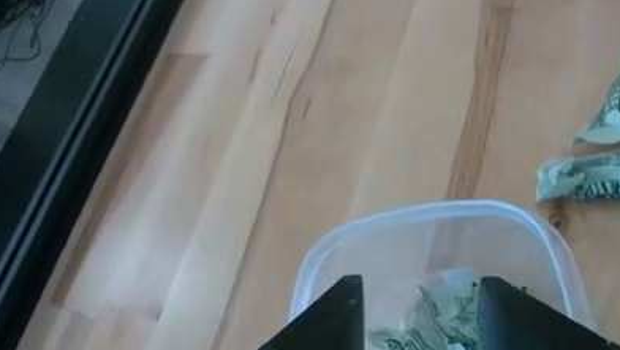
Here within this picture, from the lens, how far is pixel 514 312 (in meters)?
0.081

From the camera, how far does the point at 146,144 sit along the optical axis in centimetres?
33.4

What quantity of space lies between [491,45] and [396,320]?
0.446 ft

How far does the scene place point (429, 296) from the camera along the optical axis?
197 mm

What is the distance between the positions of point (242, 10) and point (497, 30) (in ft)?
0.564

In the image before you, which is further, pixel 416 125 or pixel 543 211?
pixel 416 125

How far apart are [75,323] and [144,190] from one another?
0.083 metres

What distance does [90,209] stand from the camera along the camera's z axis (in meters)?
0.333

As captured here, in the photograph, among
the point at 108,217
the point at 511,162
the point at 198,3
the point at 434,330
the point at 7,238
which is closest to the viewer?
the point at 434,330

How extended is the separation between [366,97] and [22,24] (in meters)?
2.744

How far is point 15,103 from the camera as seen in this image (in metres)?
2.287

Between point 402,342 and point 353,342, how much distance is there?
10.6 cm

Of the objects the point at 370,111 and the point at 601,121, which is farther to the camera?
the point at 370,111

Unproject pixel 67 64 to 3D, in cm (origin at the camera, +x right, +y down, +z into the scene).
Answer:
(-95.5, -43.6, 220.6)

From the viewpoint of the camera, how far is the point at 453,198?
214mm

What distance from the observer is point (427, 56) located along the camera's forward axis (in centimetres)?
25.4

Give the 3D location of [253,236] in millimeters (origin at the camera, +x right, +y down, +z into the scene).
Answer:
(-27, 31, 260)

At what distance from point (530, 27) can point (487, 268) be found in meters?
0.117

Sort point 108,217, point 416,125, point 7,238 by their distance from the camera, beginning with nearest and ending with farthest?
1. point 416,125
2. point 108,217
3. point 7,238

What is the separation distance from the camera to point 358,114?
0.260 m

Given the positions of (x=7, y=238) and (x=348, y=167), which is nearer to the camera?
(x=348, y=167)

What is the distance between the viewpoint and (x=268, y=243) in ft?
0.831

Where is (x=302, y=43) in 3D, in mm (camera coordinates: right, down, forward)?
(-3, -75, 303)
